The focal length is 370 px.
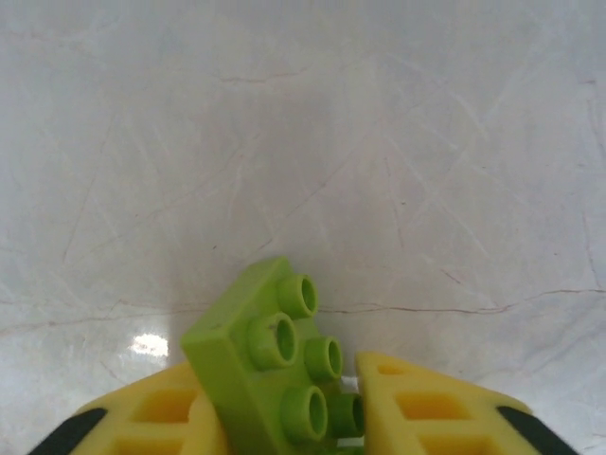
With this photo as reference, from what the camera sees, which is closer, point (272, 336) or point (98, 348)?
point (272, 336)

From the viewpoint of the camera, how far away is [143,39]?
0.076 meters

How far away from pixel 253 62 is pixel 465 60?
0.047 m

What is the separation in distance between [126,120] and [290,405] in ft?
0.220

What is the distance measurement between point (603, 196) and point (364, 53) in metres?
0.070

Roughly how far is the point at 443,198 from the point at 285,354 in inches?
2.05

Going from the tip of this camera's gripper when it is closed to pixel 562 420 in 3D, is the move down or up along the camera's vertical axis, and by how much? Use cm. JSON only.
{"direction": "down", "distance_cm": 2.0}

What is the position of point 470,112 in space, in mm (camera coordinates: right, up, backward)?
(40, 27, -85)

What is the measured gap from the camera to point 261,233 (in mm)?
87

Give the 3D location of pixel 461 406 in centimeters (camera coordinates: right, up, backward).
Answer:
(2.9, -3.1, -6.4)

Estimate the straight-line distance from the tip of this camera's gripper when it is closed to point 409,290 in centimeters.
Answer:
3.4

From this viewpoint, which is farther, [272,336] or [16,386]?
[16,386]

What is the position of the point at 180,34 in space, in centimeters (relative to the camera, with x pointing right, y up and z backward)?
(-2.4, 4.0, -7.7)

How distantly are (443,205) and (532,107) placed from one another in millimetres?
30

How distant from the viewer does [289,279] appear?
3.11 inches

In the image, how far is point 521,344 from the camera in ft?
0.327

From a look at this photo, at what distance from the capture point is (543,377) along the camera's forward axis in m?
0.103

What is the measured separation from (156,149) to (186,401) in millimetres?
52

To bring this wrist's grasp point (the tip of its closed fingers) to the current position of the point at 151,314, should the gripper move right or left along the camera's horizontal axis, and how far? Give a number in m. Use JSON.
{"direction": "left", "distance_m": 0.036}

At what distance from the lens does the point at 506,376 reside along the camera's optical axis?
0.102 metres

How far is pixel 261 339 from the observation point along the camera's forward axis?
6.4 cm

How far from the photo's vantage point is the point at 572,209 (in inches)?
3.64

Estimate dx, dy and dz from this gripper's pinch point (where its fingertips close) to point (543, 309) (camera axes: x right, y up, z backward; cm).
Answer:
(6.5, 1.4, -0.5)

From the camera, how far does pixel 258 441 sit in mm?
65
